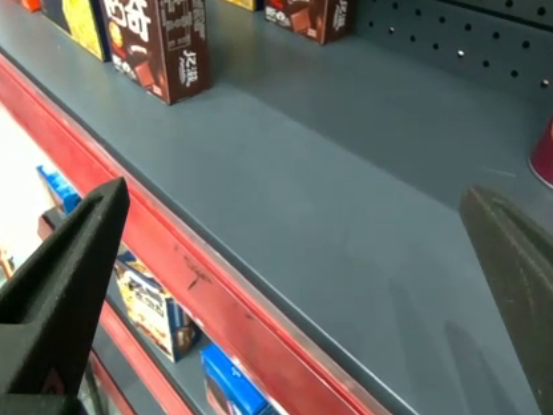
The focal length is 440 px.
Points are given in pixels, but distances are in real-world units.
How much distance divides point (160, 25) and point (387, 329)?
0.867 ft

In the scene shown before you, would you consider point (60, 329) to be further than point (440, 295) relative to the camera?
No

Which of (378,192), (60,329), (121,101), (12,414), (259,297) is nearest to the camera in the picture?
(12,414)

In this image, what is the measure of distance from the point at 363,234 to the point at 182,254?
115mm

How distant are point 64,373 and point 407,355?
0.179 metres

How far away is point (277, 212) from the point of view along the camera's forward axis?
0.950ft

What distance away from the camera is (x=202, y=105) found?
1.228 ft

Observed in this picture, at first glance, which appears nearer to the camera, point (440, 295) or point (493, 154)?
point (440, 295)

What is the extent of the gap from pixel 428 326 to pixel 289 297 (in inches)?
2.96

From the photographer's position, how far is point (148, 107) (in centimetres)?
37.1

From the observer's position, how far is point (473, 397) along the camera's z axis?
0.207 meters

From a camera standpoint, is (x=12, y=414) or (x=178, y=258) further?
(x=178, y=258)

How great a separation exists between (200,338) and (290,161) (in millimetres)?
405

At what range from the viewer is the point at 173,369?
2.029 ft

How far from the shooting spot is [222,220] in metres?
0.282

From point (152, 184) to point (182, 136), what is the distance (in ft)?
0.181

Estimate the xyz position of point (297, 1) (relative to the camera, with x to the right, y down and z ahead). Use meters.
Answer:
(0.023, -0.217, 0.461)

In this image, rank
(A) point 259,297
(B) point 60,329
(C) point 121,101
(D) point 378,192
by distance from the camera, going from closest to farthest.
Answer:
(B) point 60,329 < (A) point 259,297 < (D) point 378,192 < (C) point 121,101

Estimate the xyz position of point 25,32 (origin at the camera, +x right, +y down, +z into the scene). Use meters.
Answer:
(-0.274, -0.192, 0.473)

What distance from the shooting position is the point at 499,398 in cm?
20.6

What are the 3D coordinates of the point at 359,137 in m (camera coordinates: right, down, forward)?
(0.066, -0.055, 0.345)

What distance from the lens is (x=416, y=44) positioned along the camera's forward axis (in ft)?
1.448

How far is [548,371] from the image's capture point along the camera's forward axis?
8.9 cm
